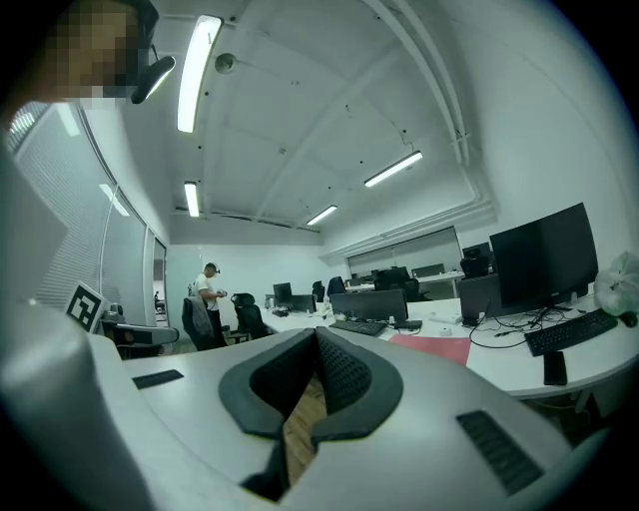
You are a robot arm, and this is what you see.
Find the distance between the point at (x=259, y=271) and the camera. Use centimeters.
436.3 centimeters, roughly.
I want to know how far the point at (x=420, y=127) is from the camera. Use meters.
1.933 meters or so.
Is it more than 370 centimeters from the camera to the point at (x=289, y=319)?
nope
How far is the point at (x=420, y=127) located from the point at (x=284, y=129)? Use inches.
roughly 94.8 inches
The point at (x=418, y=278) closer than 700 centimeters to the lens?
yep
